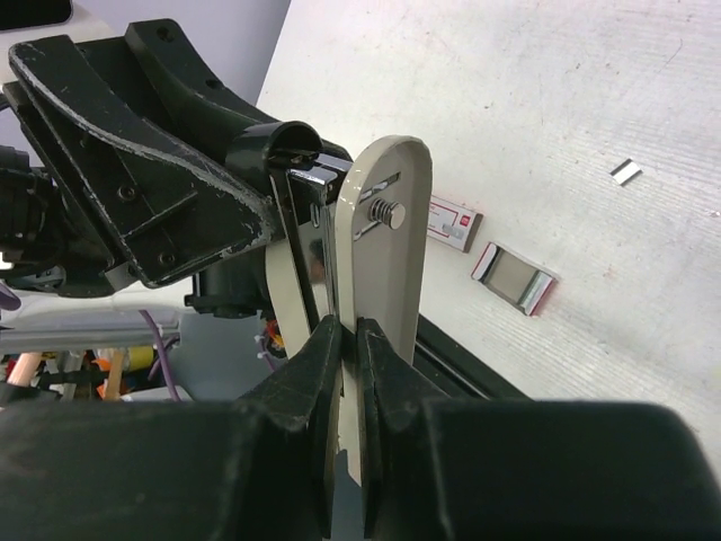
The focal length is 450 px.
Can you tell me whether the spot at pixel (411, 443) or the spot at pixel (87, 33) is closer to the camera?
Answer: spot at pixel (411, 443)
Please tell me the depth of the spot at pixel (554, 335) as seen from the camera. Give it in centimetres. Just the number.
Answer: 37.2
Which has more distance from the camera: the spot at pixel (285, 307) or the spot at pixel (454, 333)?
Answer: spot at pixel (454, 333)
